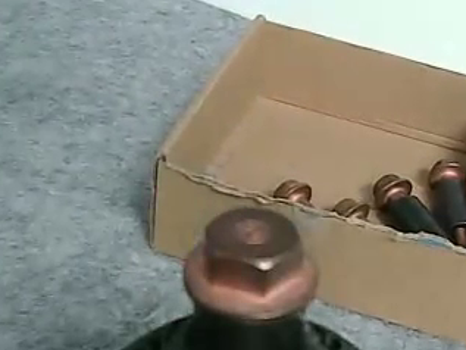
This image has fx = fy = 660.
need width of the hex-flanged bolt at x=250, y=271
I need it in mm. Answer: Probably around 19 mm.
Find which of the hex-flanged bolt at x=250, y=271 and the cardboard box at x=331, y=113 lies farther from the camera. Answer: The cardboard box is farther.
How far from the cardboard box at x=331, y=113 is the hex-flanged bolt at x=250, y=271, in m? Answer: Estimated: 0.311 m.
